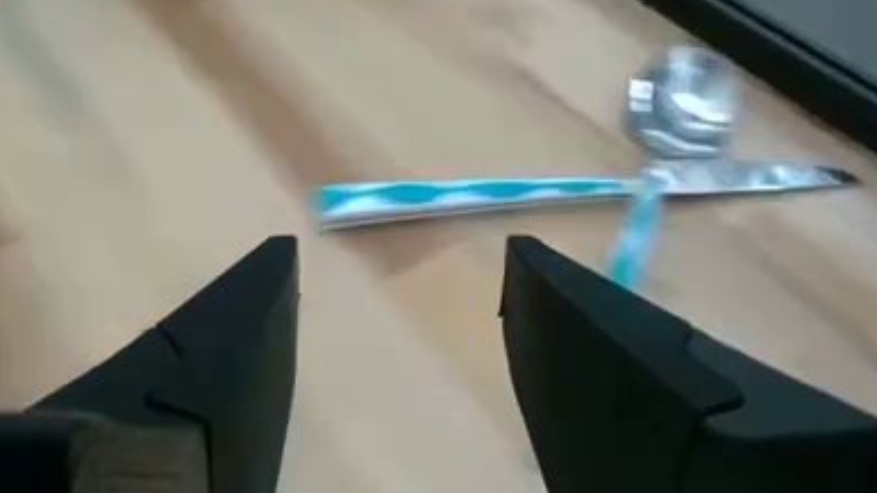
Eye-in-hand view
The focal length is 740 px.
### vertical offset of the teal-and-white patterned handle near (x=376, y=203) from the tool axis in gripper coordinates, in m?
Move the gripper 0.06 m down.

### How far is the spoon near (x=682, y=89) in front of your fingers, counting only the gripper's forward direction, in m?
0.20 m along the approach axis.

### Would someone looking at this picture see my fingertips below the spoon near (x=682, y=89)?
Yes.

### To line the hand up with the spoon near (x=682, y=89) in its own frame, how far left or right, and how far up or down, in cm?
Go 14 cm to the right and 3 cm down.

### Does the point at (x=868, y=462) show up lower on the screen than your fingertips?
Yes.

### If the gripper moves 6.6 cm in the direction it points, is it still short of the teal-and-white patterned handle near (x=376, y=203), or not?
Yes

